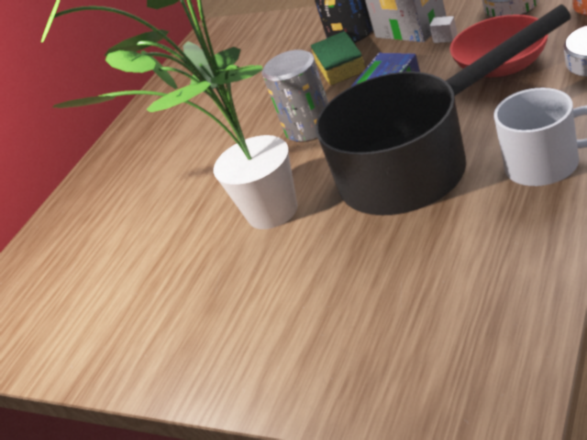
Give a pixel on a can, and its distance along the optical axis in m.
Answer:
(295, 93), 1.131 m

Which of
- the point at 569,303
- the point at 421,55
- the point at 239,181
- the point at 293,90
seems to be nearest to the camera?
the point at 569,303

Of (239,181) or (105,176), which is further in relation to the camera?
(105,176)

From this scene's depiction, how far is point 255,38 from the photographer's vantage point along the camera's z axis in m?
1.495

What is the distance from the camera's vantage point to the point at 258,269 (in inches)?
39.45

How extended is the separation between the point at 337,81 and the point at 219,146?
0.676 feet

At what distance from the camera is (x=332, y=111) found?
41.88 inches

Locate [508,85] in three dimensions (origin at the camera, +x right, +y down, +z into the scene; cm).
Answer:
(29.1, -18.2, 113.7)

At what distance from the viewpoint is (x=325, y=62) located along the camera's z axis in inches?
50.28

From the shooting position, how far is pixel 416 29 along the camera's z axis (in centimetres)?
129.1

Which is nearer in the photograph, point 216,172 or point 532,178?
point 532,178

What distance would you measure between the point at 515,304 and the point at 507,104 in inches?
10.36

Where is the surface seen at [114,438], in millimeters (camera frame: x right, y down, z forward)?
(-307, 375, 1438)

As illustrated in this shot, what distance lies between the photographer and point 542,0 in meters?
1.286

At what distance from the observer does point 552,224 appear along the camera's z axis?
2.981 feet

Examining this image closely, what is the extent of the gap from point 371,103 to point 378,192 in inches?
6.31

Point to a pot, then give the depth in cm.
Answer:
[403, 120], 110.6 cm

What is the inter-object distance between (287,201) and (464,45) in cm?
37.9

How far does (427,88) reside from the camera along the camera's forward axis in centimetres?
105.2
